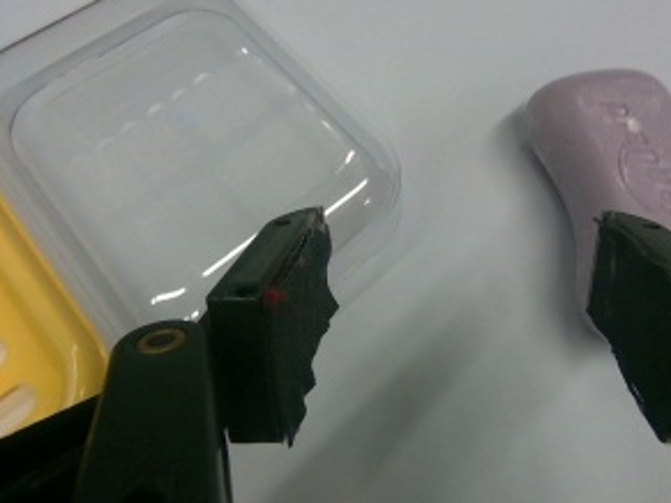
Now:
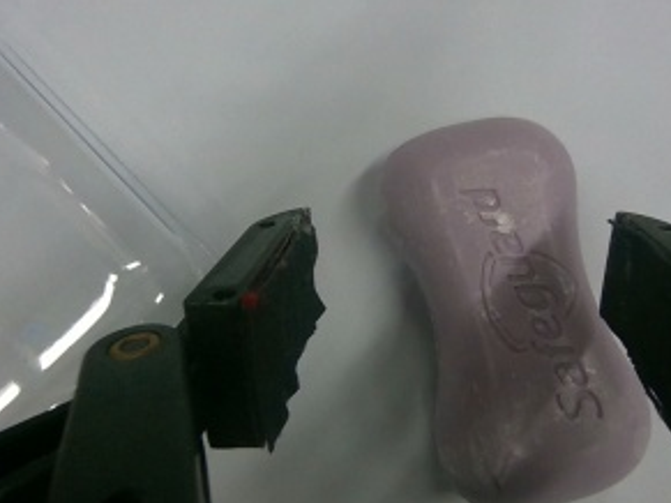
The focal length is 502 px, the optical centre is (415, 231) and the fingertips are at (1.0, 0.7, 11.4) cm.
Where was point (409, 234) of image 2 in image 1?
[556, 138]
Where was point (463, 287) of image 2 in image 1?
[603, 166]
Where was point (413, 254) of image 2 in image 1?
[559, 154]
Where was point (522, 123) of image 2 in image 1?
[638, 72]
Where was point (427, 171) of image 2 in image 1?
[572, 91]
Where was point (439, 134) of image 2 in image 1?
[576, 75]
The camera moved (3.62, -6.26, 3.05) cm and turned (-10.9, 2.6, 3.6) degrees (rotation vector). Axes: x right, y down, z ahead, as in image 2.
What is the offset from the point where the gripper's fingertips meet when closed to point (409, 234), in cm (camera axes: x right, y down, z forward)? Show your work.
Match in image 1: (556, 138)
Lens distortion: small
With the camera's turn undone = (556, 138) rotated by (10.9, -2.6, -3.6) degrees = (530, 28)
Disparity in y = 28 - 234 = -206 px
Pixels from centre = 28 - 231 = -203 px
Depth = (focal length * move down - pixels from centre * move ahead) / disparity = (502 * (-6.26) - (-203) * 3.05) / (-206) = (-3142.52 - (-619.15)) / (-206) = -2523.37 / (-206) = 12.2 cm
Right of the camera = (x - centre x) * depth / focal length = (409 - 415) * 12.2 / 502 = -0.1 cm
Down from the camera = (y - centre y) * depth / focal length = (234 - 231) * 12.2 / 502 = 0.1 cm
From the fingertips = (right, down, depth) - fingertips = (-0.1, 0.1, 12.2) - (1.0, 0.7, 11.4) = (-1.1, -0.6, 0.8) cm
Between the fingers? maybe
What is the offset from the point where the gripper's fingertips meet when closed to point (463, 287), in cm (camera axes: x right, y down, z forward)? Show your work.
Match in image 1: (603, 166)
Lens distortion: small
With the camera's turn undone = (603, 166) rotated by (10.9, -2.6, -3.6) degrees = (578, 56)
Disparity in y = 56 - 287 = -231 px
Pixels from centre = 56 - 231 = -175 px
Depth = (focal length * move down - pixels from centre * move ahead) / disparity = (502 * (-6.26) - (-175) * 3.05) / (-231) = (-3142.52 - (-533.75)) / (-231) = -2608.77 / (-231) = 11.3 cm
Right of the camera = (x - centre x) * depth / focal length = (463 - 415) * 11.3 / 502 = 1.1 cm
Down from the camera = (y - centre y) * depth / focal length = (287 - 231) * 11.3 / 502 = 1.3 cm
From the fingertips = (right, down, depth) - fingertips = (1.1, 1.3, 11.3) - (1.0, 0.7, 11.4) = (0.1, 0.6, -0.1) cm
Between the fingers? yes
